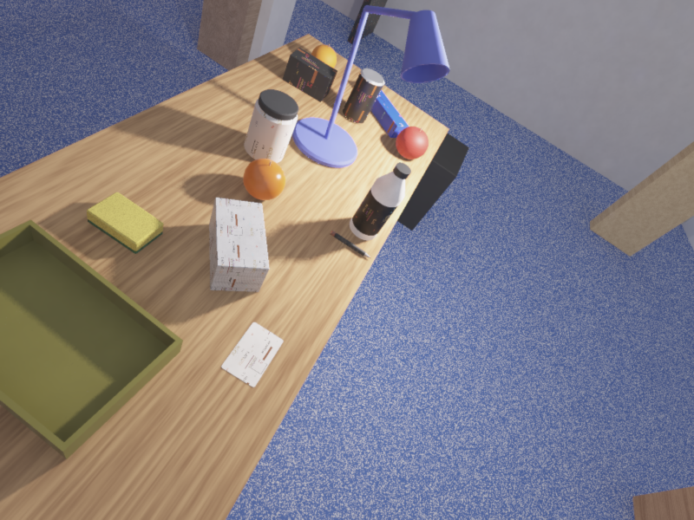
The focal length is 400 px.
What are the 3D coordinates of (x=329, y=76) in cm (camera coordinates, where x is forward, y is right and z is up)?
(101.1, -4.4, 45.9)

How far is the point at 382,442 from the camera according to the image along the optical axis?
1507 millimetres

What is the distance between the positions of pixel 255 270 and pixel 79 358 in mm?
241

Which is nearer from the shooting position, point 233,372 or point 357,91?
point 233,372

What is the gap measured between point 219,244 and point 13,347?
0.27m

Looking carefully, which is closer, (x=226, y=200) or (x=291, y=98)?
(x=226, y=200)

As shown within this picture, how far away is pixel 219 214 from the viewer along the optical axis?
2.042 feet

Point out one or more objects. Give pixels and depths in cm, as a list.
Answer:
- tray [69,341]: 49.7 cm
- card [252,354]: 58.3 cm
- box [309,74]: 101.6 cm

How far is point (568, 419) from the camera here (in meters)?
1.95

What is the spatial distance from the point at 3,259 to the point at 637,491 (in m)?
2.47

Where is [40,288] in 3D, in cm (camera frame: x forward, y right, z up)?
(51.8, -39.3, -3.6)

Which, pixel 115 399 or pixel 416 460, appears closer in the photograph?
pixel 115 399

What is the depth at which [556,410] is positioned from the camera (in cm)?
195.5

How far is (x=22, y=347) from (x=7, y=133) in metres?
1.64

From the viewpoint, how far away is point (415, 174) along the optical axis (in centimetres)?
104.0

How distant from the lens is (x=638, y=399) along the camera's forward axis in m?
2.25

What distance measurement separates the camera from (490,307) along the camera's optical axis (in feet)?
7.22

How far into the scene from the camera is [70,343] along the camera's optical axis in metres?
0.50
